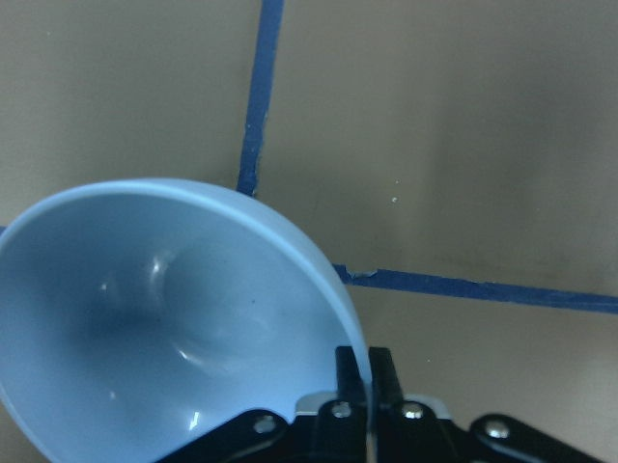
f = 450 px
[request] I'd like the distance from the camera to the spot at (x=469, y=216). In centimeters, please. Leave out the unit.
[reply] 24.7
[request] Camera-to-spot at (x=571, y=75) range, in centimeters? Leave out the unit.
[reply] 25.0
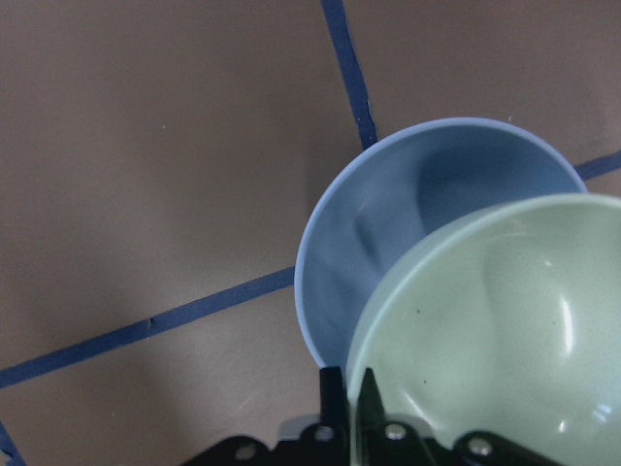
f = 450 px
[request] I'd like the distance from the camera to the spot at (x=411, y=183). In centimeters, please. Leave out the unit.
[reply] 23.9
[request] Camera-to-spot at (x=154, y=315) range, in centimeters? Leave out the unit.
[reply] 24.5
